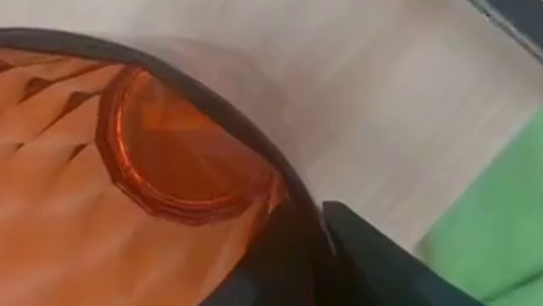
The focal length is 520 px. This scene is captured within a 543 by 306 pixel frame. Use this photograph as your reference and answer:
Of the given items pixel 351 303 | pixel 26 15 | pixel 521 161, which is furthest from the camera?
pixel 521 161

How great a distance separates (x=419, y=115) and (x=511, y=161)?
0.163 metres

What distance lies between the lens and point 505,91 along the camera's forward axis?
18.8 cm

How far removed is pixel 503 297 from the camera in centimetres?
33.5

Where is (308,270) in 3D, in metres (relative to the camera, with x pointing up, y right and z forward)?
(-0.017, 0.005, 0.076)

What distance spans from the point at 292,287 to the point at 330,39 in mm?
130

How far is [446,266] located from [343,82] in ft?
0.652

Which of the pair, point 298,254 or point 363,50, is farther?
point 363,50

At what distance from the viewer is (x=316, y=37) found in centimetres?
18.5

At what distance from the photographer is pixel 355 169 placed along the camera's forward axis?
194 millimetres

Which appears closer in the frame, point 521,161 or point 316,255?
point 316,255

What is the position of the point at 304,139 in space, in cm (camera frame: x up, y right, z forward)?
(0.5, 1.2, 19.2)

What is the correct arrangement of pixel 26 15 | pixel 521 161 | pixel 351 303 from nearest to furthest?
pixel 351 303
pixel 26 15
pixel 521 161

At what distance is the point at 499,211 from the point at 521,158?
0.035 m

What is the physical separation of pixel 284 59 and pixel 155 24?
48 millimetres

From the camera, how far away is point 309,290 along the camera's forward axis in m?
0.070

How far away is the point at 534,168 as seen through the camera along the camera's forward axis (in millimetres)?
321

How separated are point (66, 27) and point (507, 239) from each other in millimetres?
285

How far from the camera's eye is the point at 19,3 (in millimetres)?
185

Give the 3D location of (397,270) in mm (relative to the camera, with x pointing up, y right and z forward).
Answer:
(-17, 19, 77)

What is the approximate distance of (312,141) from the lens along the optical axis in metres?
0.192

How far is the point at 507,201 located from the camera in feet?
1.071

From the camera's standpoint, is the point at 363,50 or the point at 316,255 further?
the point at 363,50
